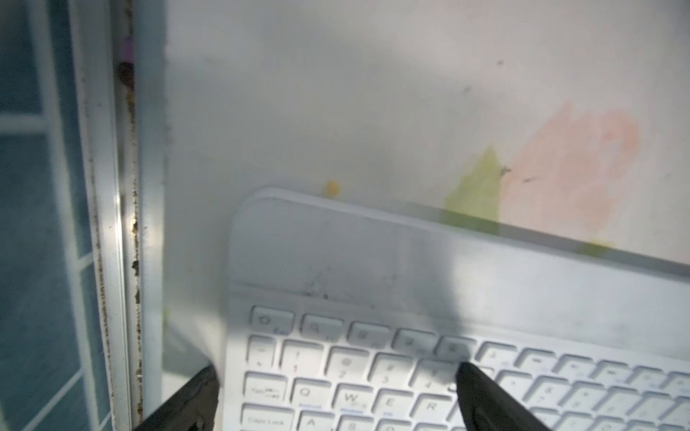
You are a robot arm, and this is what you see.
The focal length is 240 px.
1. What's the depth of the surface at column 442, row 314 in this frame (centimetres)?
About 8.4 centimetres from the camera.
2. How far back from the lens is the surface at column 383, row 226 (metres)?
It's 0.072 metres away.
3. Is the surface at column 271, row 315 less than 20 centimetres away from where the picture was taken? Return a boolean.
True
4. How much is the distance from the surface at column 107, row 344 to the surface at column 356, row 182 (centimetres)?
I'd say 19.0 centimetres.
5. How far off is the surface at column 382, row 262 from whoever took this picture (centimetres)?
The surface at column 382, row 262 sits about 7.6 centimetres away.
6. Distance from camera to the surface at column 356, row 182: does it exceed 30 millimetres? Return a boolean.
True
